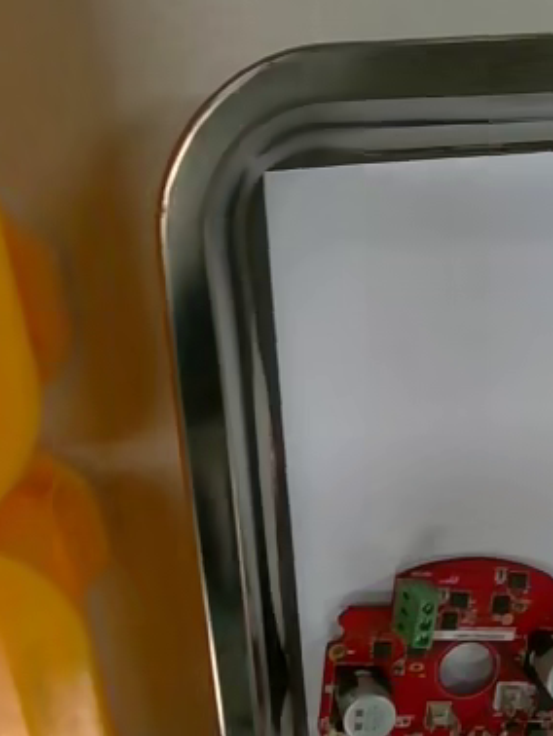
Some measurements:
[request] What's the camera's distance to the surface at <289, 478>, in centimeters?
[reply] The surface at <289, 478> lies at roughly 21.8 cm from the camera.
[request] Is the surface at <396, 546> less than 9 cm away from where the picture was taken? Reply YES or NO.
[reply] NO.
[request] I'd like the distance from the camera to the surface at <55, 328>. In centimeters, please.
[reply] From where the picture was taken, the surface at <55, 328> is about 19.7 cm away.
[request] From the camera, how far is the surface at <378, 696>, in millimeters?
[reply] Seen from the camera, the surface at <378, 696> lies at a depth of 217 mm.
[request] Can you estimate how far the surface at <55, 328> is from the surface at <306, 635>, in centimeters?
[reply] The distance of the surface at <306, 635> from the surface at <55, 328> is about 11.9 cm.
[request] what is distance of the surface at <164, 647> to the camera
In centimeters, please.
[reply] Looking through the camera, the surface at <164, 647> is about 23.2 cm away.
